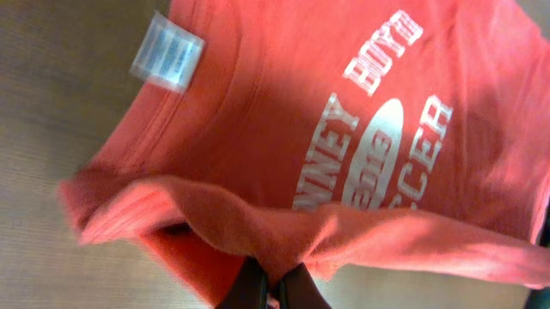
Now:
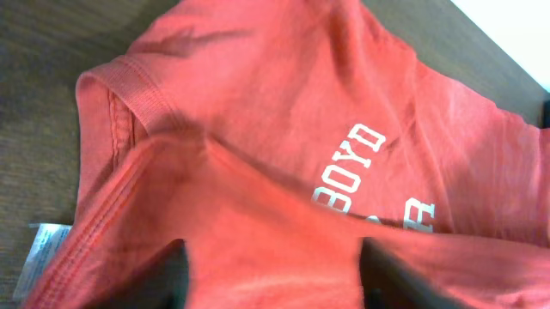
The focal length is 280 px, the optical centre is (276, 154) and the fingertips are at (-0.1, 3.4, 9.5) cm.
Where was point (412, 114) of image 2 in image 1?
[453, 16]
